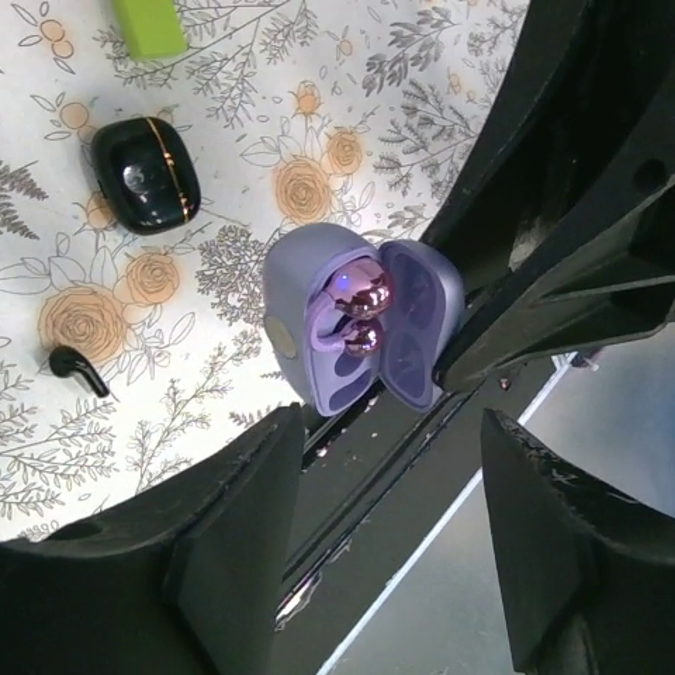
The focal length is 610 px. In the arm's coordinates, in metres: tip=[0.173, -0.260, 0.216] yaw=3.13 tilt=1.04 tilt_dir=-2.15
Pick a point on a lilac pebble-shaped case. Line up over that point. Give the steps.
Lilac pebble-shaped case: pixel (331, 376)
Going straight down, the gripper lands at: (115, 362)
Offset right in the picture ≈ 0.008 m
Offset up in the picture ≈ 0.007 m (measured in the arm's xy plane; from this camera angle, the point appears below the landing spot)
Picture right, in the arm's axes = (cos(yaw), sin(yaw)) = (cos(3.13), sin(3.13)) = (-1.000, 0.012)
Picture up, in the arm's axes = (-sin(yaw), cos(yaw)) = (-0.012, -1.000)
Move = offset right × picture right + offset up × picture up = 0.008 × (-1.000, 0.012) + 0.007 × (-0.012, -1.000) = (-0.008, -0.007) m
Goal = tip + move = (0.173, -0.260) + (-0.008, -0.007) = (0.165, -0.267) m
Length of the move = √((-0.008)² + (-0.007)²) = 0.011 m
Lined up already (within 0.02 m)? 0.011 < 0.02, so yes
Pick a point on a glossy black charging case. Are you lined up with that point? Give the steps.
Glossy black charging case: pixel (144, 168)
Going straight down, the gripper lands at: (115, 362)
Offset right in the picture ≈ 0.007 m
Offset up in the picture ≈ 0.092 m
Picture right, in the arm's axes = (cos(yaw), sin(yaw)) = (cos(3.13), sin(3.13)) = (-1.000, 0.012)
Picture up, in the arm's axes = (-sin(yaw), cos(yaw)) = (-0.012, -1.000)
Move = offset right × picture right + offset up × picture up = 0.007 × (-1.000, 0.012) + 0.092 × (-0.012, -1.000) = (-0.008, -0.092) m
Goal = tip + move = (0.173, -0.260) + (-0.008, -0.092) = (0.165, -0.352) m
Length of the move = √((-0.008)² + (-0.092)²) = 0.092 m
Lined up (within 0.02 m)? 0.092 ≥ 0.02, so no
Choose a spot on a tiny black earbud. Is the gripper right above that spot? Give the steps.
Tiny black earbud: pixel (69, 364)
Going straight down, the gripper lands at: (115, 362)
Offset right in the picture ≈ -0.024 m
Offset up in the picture ≈ 0.002 m
Picture right, in the arm's axes = (cos(yaw), sin(yaw)) = (cos(3.13), sin(3.13)) = (-1.000, 0.012)
Picture up, in the arm's axes = (-sin(yaw), cos(yaw)) = (-0.012, -1.000)
Move = offset right × picture right + offset up × picture up = -0.024 × (-1.000, 0.012) + 0.002 × (-0.012, -1.000) = (0.024, -0.002) m
Goal = tip + move = (0.173, -0.260) + (0.024, -0.002) = (0.197, -0.262) m
Length of the move = √(0.024² + (-0.002)²) = 0.024 m
Lined up (within 0.02 m)? 0.024 ≥ 0.02, so no
